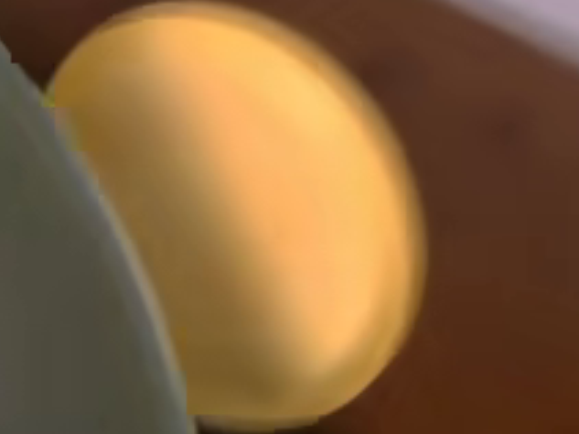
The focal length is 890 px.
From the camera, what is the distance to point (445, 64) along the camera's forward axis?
0.55 meters

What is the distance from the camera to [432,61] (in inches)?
21.37

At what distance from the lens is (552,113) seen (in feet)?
1.93

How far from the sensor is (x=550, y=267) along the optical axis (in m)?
0.53

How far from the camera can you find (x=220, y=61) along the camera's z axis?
0.42 meters

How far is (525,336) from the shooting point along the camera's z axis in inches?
19.64

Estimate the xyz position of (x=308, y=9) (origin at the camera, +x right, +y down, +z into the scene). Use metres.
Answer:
(0.009, -0.116, 0.500)

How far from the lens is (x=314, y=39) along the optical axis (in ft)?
1.62

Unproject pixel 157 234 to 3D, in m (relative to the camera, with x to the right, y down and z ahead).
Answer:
(-0.058, 0.008, 0.382)

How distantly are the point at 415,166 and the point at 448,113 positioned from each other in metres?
0.05

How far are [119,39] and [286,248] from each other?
0.12 m

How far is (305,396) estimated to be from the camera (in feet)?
1.27

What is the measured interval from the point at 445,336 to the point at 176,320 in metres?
0.16

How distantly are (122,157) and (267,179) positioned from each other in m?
0.07

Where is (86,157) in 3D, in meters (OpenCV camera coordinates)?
(-0.087, -0.025, 0.374)

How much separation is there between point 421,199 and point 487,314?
0.07 meters

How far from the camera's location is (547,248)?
1.761 feet
